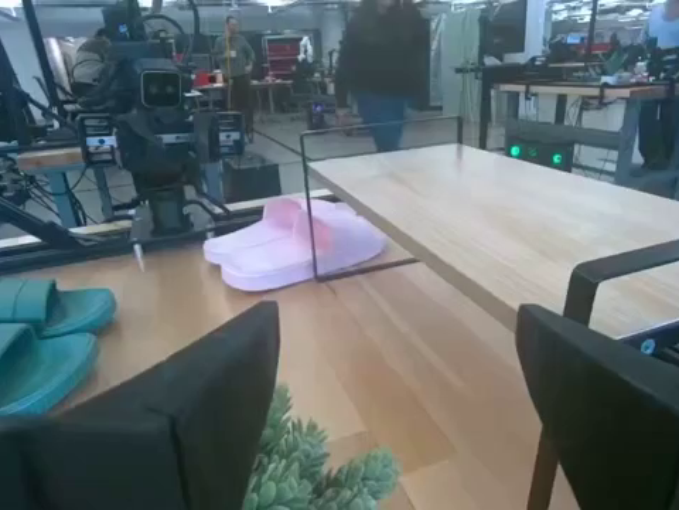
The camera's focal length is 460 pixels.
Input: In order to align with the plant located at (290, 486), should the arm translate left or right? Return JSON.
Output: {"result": "left"}
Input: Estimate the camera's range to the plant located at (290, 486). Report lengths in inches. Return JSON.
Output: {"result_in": 5.7}
